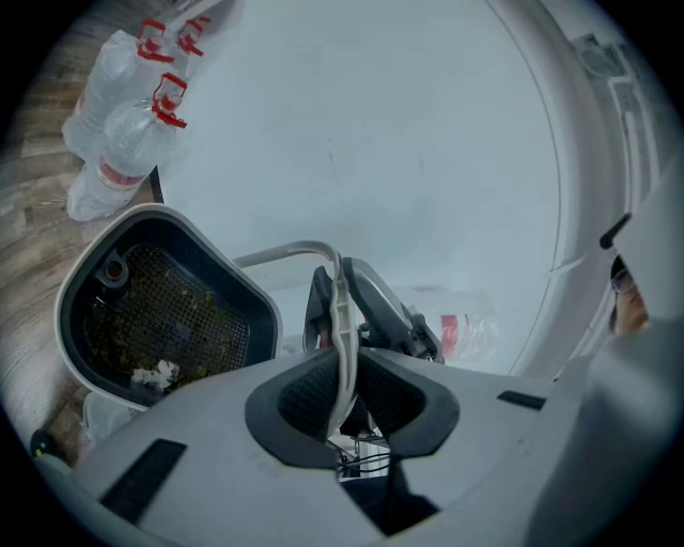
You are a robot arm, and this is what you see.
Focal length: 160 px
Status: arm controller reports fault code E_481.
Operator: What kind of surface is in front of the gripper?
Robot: A smooth white surface
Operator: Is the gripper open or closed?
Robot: Closed on a pale strip
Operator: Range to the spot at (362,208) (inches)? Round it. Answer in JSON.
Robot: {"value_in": 15}
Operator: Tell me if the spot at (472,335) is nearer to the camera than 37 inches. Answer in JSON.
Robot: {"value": true}
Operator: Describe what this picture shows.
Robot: A fisheye view from a gripper shows a dark, mesh-bottomed basket with bits of residue and a pale handle, beside a white surface, with clear plastic bottles with red handles at the upper left.
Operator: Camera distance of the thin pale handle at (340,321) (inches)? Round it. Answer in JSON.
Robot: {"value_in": 4}
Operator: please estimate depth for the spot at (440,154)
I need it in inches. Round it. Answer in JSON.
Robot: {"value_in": 12}
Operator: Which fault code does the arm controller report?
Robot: E_481
